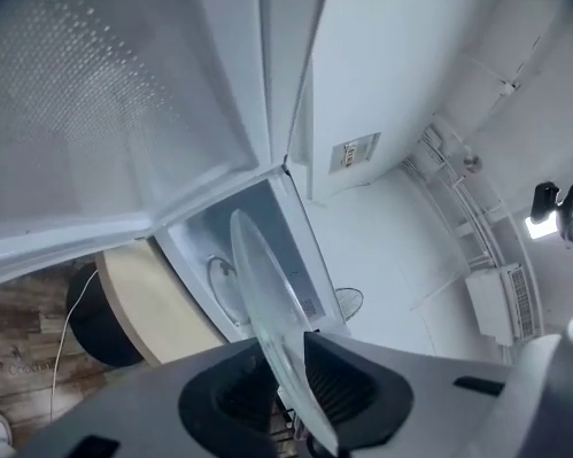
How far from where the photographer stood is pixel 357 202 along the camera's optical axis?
7.108ft

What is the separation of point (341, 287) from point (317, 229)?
750 mm

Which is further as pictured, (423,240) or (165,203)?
(423,240)

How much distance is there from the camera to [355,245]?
199.1 centimetres

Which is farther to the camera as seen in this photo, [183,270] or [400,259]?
[400,259]

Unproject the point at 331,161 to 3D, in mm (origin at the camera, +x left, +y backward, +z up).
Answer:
(-438, -1641, 674)

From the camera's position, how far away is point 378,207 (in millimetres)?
2120

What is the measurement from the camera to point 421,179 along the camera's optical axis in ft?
6.578

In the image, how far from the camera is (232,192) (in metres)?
0.243

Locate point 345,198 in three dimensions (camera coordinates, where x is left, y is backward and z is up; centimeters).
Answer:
(-76.3, -220.0, 41.4)

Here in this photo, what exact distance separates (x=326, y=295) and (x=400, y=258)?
2.062 metres

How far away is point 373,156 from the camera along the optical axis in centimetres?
178.5

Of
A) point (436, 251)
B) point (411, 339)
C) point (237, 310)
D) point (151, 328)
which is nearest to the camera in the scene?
point (151, 328)

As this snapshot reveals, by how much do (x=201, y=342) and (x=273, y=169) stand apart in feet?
1.032

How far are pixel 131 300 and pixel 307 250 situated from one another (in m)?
0.269

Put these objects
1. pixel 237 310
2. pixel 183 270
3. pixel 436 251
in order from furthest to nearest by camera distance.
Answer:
pixel 436 251
pixel 237 310
pixel 183 270

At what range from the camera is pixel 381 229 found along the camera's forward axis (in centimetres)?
202.2

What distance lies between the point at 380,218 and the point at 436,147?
3.684 ft

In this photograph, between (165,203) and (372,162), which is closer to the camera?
(165,203)

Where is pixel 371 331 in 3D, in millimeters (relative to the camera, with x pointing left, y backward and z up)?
(-966, -1638, -1141)

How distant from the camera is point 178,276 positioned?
0.276 metres

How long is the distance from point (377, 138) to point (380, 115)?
305mm

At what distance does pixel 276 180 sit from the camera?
9.81 inches
